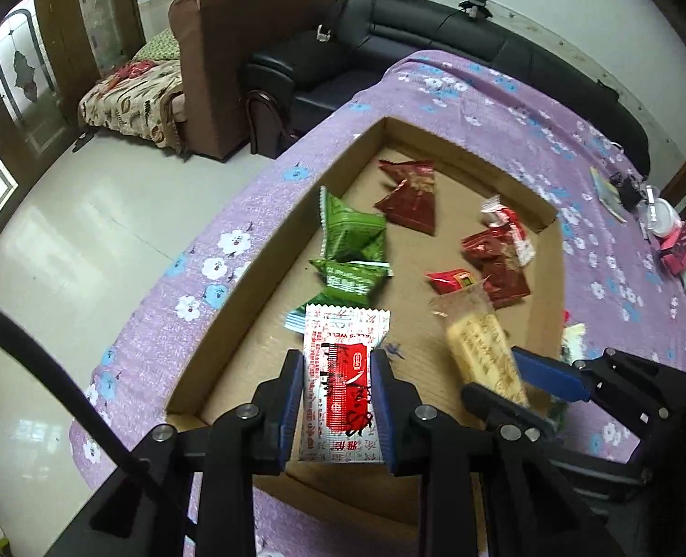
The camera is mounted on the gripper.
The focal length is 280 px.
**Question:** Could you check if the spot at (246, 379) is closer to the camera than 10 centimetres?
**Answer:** nope

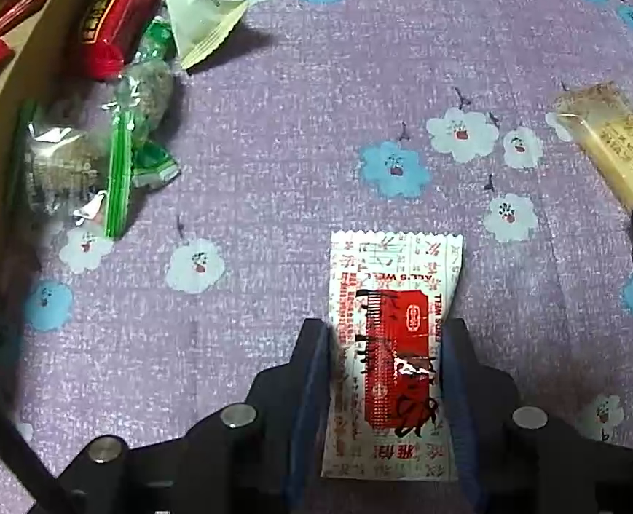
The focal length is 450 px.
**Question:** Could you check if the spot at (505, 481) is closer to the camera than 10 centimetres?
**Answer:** yep

